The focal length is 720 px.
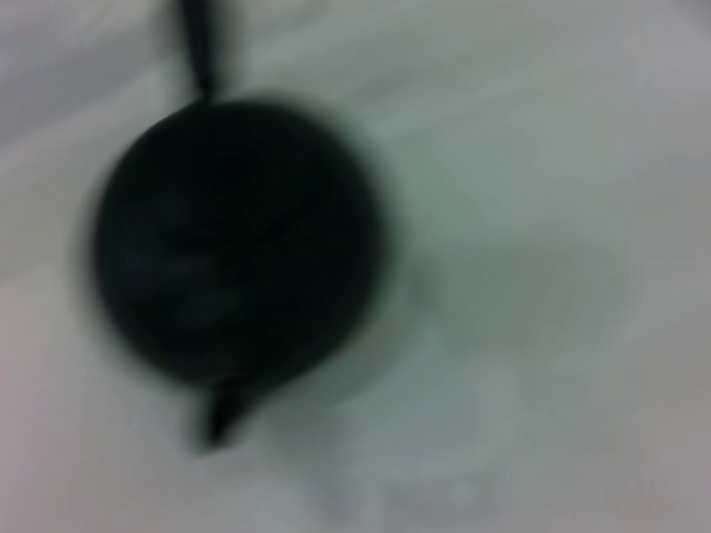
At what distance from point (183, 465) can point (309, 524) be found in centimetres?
6.2

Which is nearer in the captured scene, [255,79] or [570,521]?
[570,521]

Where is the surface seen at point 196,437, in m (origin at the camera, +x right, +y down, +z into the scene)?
(-0.070, 0.075, 0.321)

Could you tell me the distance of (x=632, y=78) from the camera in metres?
0.43

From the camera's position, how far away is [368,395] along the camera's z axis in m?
0.33

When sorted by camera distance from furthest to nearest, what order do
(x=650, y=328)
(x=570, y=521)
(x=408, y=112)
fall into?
(x=408, y=112)
(x=650, y=328)
(x=570, y=521)

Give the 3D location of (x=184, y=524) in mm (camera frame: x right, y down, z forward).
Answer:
(-70, 106, 298)

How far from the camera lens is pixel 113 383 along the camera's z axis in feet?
1.11

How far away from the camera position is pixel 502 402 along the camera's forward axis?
320 mm

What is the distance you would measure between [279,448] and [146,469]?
5.8 cm

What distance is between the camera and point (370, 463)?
30.8cm

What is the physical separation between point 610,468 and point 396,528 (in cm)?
9.2

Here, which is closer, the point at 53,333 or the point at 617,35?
the point at 53,333

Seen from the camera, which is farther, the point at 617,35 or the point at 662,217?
the point at 617,35

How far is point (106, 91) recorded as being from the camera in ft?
1.52

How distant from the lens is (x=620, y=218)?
0.37m

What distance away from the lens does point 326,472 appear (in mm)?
307

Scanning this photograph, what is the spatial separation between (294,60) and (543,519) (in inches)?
12.14

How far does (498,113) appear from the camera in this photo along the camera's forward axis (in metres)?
0.42

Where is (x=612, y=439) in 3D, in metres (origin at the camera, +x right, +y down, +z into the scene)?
(0.109, 0.073, 0.307)

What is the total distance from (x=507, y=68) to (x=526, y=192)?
0.10 metres

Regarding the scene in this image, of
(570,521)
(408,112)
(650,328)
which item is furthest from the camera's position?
(408,112)

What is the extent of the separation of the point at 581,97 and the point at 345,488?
263 millimetres
